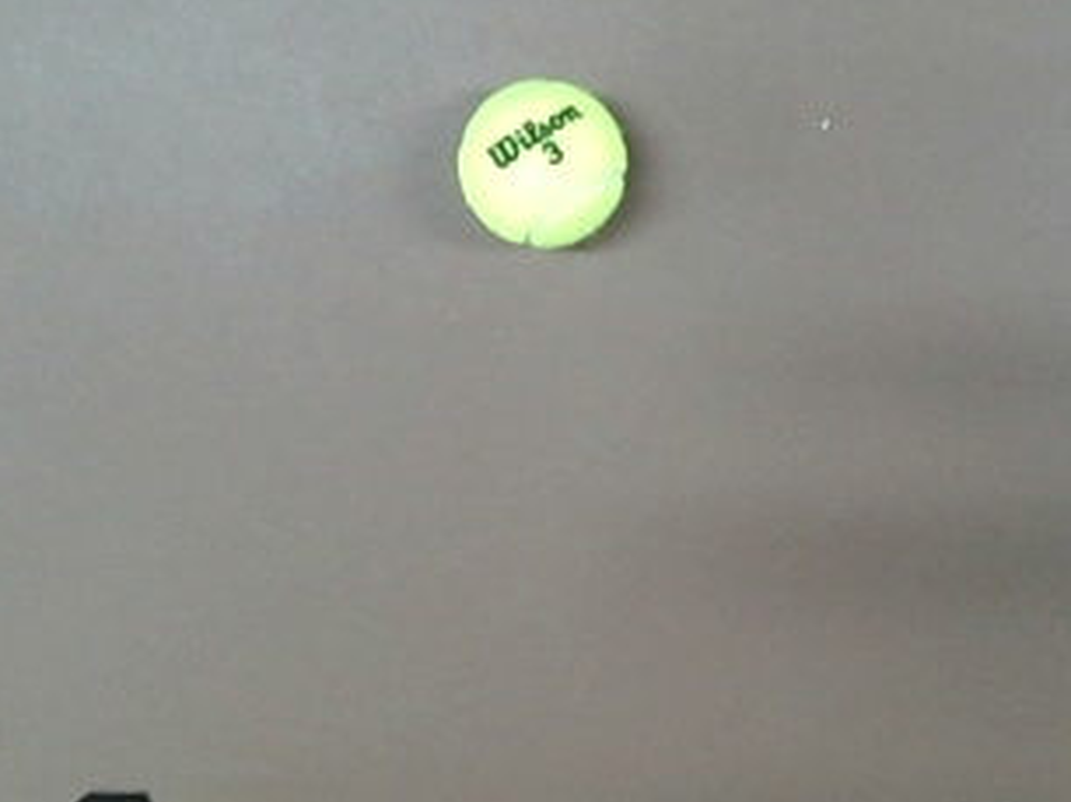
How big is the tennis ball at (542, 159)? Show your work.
Actual size ≈ 6.6 cm
Endpoints: (542, 82), (542, 246)
Apparent size = 246 - 82 = 164 px
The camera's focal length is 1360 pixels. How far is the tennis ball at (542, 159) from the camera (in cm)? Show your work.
Distance from the camera = focal length × actual size / apparent size = 1360 × 6.6 / 164 = 54.7 cm
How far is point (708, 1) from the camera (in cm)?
58.8
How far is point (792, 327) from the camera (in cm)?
60.7
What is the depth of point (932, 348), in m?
0.608
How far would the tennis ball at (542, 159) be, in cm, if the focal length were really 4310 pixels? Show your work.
Distance from the camera = focal length × actual size / apparent size = 4310 × 6.6 / 164 = 173.5 cm
